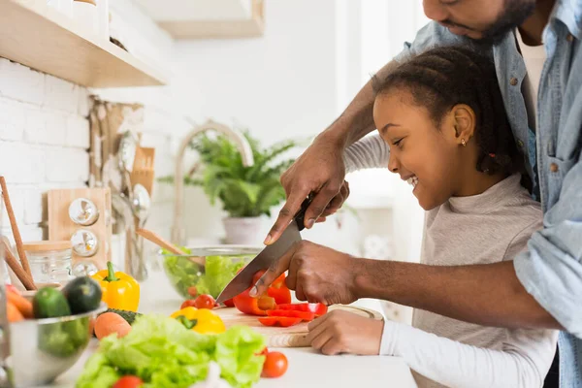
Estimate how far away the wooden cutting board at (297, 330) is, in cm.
124.0
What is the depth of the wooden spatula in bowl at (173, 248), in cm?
155.4
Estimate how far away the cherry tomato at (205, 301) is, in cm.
135.0
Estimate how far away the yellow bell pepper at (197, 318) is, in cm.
95.1
